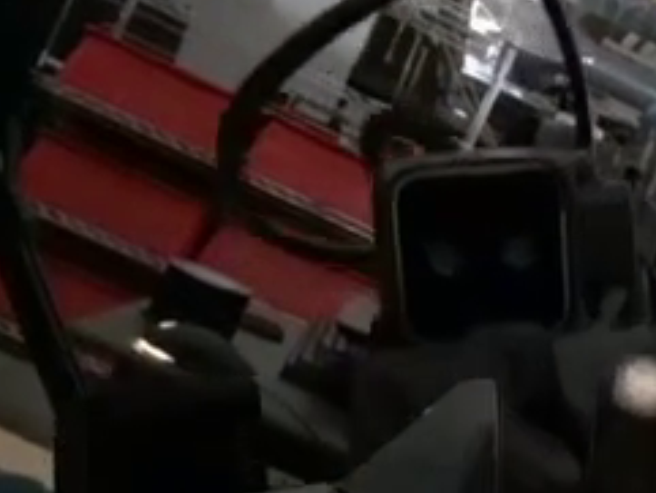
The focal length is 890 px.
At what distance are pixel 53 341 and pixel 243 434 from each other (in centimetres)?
44.7

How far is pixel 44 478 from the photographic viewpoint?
2.416 feet

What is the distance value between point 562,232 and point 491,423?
5.18 inches

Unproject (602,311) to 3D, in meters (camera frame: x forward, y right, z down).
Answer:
(0.220, 0.071, 0.017)

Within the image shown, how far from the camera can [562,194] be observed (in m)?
0.21

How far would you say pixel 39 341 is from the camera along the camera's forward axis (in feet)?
2.02

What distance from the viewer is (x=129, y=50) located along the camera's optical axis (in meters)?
2.82

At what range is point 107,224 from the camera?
2738 mm

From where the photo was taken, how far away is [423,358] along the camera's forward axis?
0.602 feet

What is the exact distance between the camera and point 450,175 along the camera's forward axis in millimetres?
212

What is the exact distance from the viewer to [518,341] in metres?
0.19

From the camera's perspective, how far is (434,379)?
6.98 inches

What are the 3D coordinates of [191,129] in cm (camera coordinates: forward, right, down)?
(278.1, -38.7, -34.9)

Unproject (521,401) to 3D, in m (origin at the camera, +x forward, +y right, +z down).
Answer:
(0.184, 0.041, 0.033)
